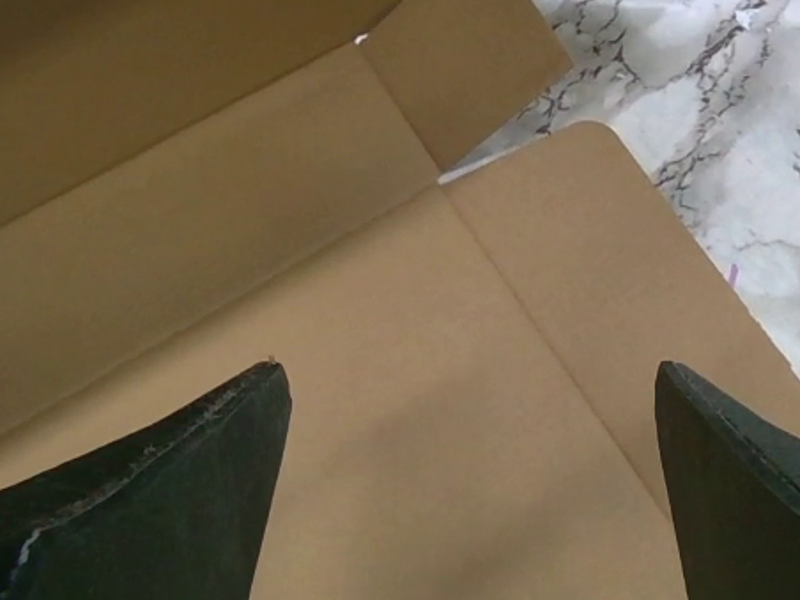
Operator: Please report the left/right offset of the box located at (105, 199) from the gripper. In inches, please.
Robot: 4.8 in left, approximately.
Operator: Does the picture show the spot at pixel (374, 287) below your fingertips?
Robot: No.
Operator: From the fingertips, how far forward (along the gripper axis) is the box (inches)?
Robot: 3.9 in from the fingertips.
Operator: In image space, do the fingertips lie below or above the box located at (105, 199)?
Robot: In the camera image, the fingertips are below the box located at (105, 199).
